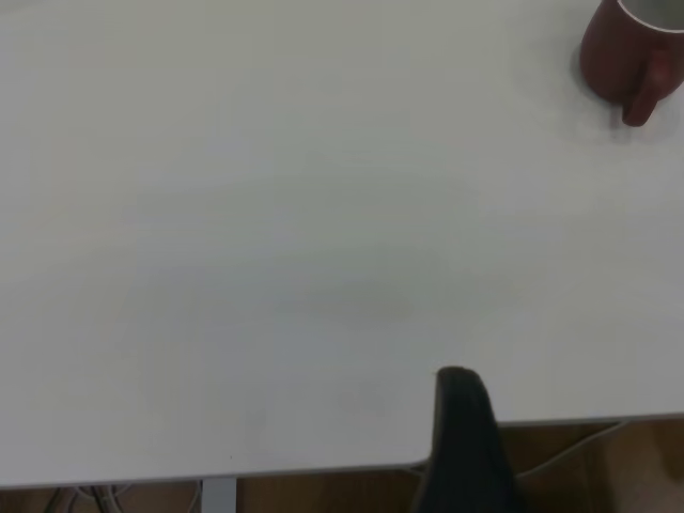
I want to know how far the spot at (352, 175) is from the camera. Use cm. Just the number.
55.1
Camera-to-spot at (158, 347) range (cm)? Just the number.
48.7
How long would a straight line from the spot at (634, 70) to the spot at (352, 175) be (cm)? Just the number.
24.3
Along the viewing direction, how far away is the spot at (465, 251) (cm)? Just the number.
52.0
